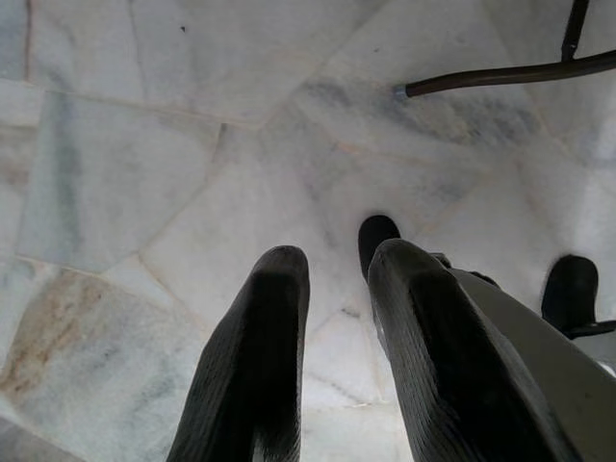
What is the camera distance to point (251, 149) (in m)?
0.68

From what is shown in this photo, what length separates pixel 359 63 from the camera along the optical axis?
0.66 metres

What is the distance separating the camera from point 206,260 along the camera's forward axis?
695mm

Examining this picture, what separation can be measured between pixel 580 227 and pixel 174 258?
26.98 inches

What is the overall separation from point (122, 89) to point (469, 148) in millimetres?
624

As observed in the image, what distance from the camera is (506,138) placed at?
2.087ft

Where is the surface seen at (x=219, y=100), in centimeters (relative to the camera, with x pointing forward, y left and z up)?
(69.1, 16.2, 23.0)

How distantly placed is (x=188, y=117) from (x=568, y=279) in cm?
69.1

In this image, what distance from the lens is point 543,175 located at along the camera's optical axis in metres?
0.63

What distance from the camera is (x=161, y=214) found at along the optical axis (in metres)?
0.71

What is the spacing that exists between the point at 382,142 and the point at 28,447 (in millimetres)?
866

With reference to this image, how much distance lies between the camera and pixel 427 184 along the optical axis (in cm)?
64.8

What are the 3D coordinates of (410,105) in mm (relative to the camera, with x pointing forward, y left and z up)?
(652, -165, 209)

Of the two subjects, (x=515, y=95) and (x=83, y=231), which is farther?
(x=83, y=231)

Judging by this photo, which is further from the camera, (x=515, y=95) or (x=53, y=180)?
(x=53, y=180)

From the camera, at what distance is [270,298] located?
0.223 ft

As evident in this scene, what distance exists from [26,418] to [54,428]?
0.06 m

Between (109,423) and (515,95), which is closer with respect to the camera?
(515,95)

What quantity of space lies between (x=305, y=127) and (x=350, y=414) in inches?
19.48

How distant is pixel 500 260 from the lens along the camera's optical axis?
636mm

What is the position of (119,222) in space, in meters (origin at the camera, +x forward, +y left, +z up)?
(0.716, 0.352, 0.014)
